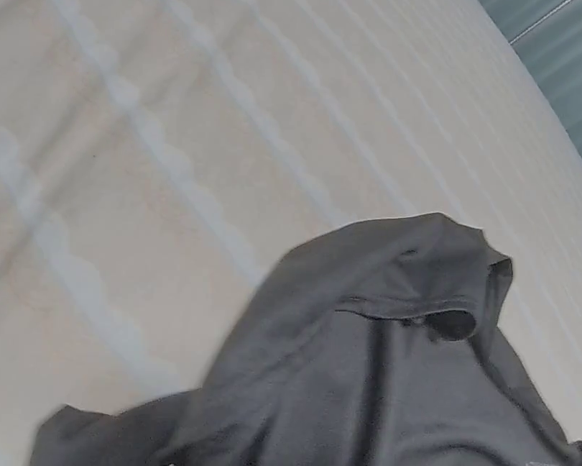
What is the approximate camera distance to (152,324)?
163 millimetres

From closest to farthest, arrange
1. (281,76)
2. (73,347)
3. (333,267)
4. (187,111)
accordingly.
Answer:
1. (73,347)
2. (333,267)
3. (187,111)
4. (281,76)

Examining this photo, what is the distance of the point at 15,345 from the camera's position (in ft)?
0.429

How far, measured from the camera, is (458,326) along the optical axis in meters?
0.220

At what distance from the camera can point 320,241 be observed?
0.216 metres

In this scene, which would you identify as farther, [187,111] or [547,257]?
[547,257]

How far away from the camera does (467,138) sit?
429mm

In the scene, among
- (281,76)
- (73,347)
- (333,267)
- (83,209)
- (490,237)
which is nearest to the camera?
(73,347)

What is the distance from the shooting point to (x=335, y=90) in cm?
31.7

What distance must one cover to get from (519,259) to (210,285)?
35.6 centimetres

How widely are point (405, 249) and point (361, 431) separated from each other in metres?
0.112

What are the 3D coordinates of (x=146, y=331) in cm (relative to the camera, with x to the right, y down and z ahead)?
(-6.6, 4.2, 16.0)

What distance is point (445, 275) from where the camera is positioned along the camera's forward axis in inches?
8.78

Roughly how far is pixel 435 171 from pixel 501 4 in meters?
1.319

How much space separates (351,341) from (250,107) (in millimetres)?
167

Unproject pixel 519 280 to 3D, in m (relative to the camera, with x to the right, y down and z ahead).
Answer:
(0.247, 0.046, 0.356)

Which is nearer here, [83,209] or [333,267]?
[83,209]

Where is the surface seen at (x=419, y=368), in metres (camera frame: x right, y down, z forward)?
(0.083, 0.088, 0.224)

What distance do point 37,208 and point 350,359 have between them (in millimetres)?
173

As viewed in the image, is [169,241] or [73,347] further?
[169,241]

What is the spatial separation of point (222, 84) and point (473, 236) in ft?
0.674

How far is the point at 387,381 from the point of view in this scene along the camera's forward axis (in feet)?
0.642

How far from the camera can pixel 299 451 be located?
158mm
